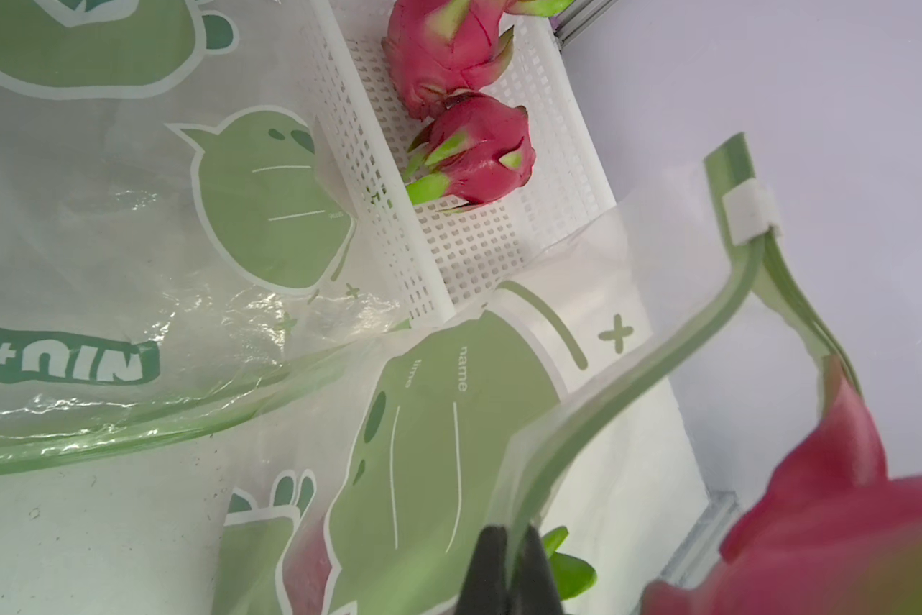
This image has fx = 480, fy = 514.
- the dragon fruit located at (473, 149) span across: 4 inches
